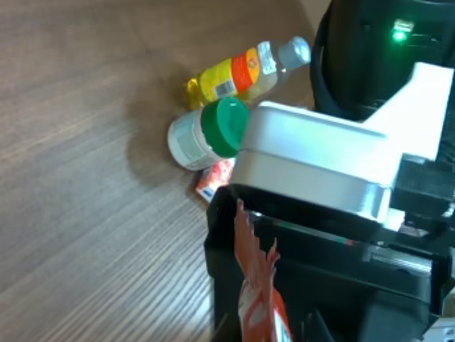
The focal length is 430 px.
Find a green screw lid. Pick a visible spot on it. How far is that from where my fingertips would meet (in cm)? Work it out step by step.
Where the fingertips would meet: pixel (269, 331), depth ~ 9.5 cm
Green screw lid: pixel (226, 112), depth ~ 46.4 cm
Forward = object depth - fingertip depth = 46.4 - 9.5 = 36.9 cm
Right of the fingertips ~ -4.9 cm
Down from the fingertips ~ -10.7 cm
Straight-line distance = sqrt(forward**2 + right**2 + down**2) = sqrt(36.9**2 + (-4.9)**2 + (-10.7)**2) = 38.7 cm
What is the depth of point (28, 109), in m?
0.373
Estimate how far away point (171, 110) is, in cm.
51.1
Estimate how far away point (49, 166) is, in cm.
37.6
